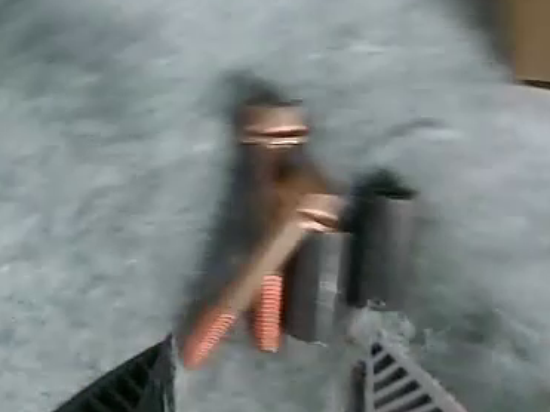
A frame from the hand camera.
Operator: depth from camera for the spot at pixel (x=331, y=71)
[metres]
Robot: 0.194
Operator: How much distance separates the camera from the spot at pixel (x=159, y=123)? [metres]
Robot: 0.192
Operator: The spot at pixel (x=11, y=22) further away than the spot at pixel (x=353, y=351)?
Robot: nope
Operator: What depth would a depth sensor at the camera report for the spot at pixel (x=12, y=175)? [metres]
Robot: 0.190
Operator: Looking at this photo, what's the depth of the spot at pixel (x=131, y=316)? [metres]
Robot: 0.202
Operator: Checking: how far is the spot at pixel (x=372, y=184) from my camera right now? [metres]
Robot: 0.201
